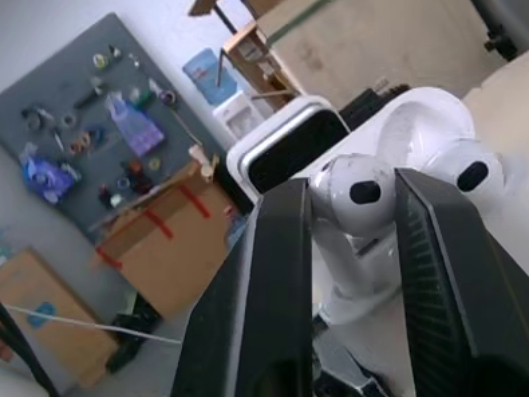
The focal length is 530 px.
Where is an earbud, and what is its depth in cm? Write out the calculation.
Location: (352, 189)
Edges: (352, 154), (352, 235)
Size in the image = 235 - 154 = 81 px
True size ~ 1.5 cm
Depth = focal length * true size / size in the image = 530 * 1.5 / 81 = 9.8 cm
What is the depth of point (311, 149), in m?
0.202
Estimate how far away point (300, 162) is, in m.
0.203
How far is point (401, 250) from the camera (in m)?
0.088
